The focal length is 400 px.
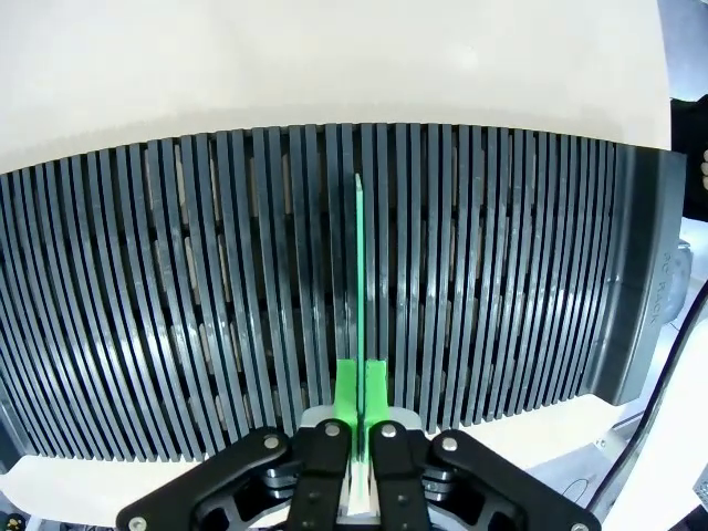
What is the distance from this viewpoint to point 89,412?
18.3cm

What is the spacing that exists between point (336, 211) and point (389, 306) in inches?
2.25

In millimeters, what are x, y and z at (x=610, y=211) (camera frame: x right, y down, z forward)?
(159, -39, 208)

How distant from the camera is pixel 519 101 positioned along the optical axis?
19.7 centimetres

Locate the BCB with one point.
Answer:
(358, 276)

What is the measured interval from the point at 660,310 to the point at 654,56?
189 millimetres

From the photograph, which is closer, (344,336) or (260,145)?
(260,145)

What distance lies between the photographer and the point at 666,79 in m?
0.208

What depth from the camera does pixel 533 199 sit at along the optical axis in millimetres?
196

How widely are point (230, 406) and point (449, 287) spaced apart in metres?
0.133

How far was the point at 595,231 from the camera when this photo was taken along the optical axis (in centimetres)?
20.6

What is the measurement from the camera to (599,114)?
20.9 centimetres

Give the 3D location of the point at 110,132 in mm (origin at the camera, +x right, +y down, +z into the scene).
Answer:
(-122, -71, 162)

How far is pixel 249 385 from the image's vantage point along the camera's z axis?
0.196 metres

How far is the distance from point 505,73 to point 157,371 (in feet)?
0.811

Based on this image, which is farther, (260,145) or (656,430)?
(656,430)

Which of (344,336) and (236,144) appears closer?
(236,144)

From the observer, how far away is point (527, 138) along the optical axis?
0.182 m
